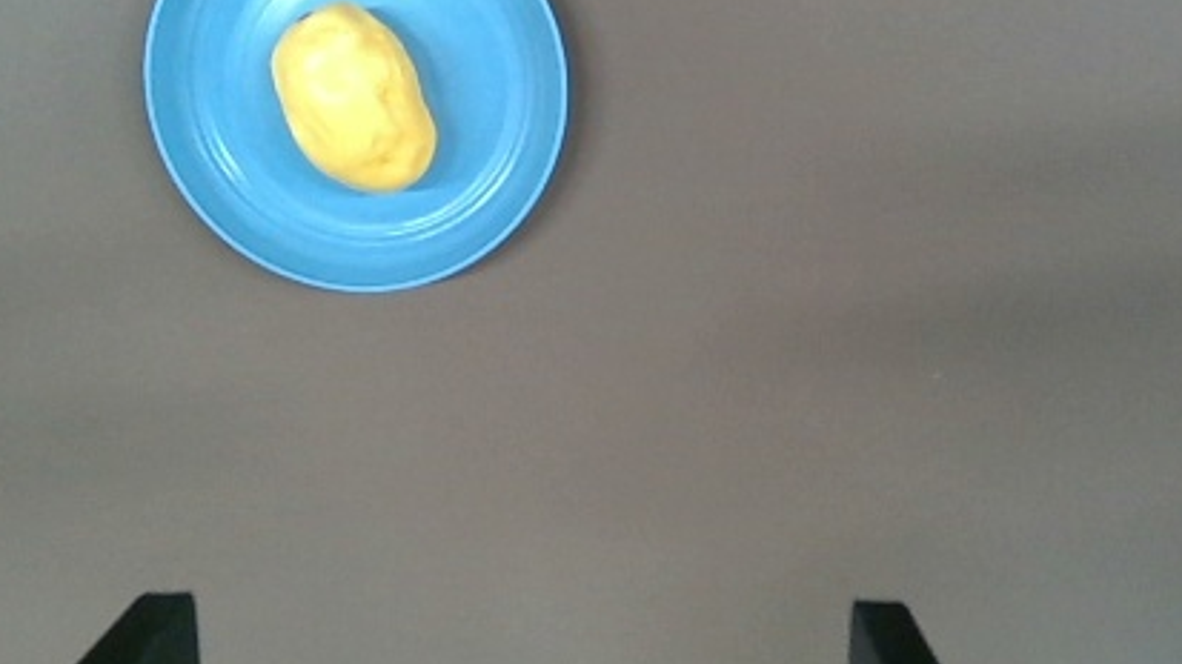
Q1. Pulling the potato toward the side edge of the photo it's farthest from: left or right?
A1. Right.

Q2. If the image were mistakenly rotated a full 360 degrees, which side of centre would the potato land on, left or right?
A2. Left.

